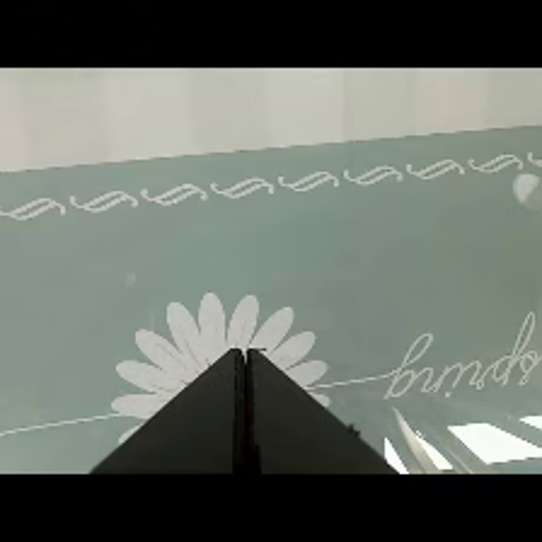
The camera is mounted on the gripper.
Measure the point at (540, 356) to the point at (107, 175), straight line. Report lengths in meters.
0.269 meters
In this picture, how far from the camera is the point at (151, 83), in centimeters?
27.8 centimeters
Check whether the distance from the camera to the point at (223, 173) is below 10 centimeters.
no
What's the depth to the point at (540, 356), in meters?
0.347 meters
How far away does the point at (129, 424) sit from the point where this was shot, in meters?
0.313 meters
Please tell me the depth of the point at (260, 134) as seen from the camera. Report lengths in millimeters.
292 millimeters
